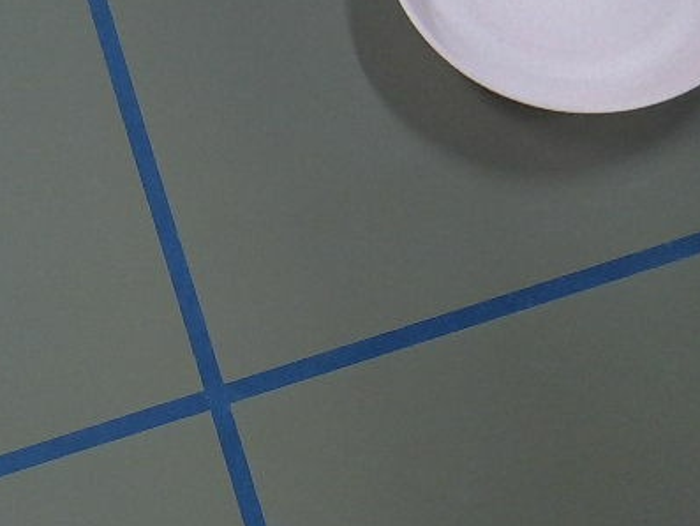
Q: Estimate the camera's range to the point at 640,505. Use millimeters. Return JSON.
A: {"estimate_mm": 405}
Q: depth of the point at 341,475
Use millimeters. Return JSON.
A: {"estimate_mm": 399}
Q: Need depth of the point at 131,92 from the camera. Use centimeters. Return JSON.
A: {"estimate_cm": 42.5}
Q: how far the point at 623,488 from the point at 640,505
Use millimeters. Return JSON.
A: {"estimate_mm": 12}
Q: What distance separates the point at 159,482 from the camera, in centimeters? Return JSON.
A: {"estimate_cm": 39.3}
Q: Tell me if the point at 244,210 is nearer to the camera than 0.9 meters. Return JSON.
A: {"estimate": true}
